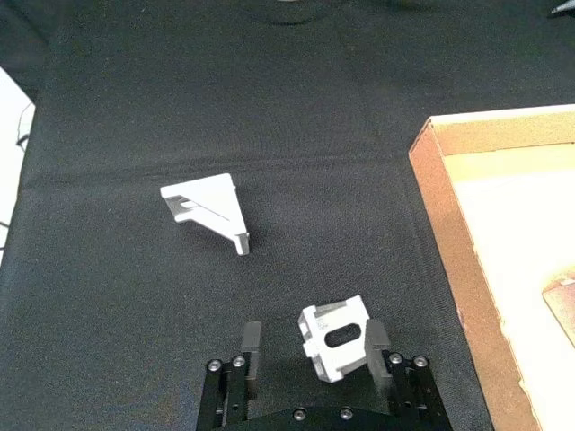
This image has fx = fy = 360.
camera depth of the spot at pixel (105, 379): 188 mm
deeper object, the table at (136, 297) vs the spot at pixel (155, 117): the spot at pixel (155, 117)
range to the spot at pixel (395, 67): 289 mm
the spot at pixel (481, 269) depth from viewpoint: 185 mm
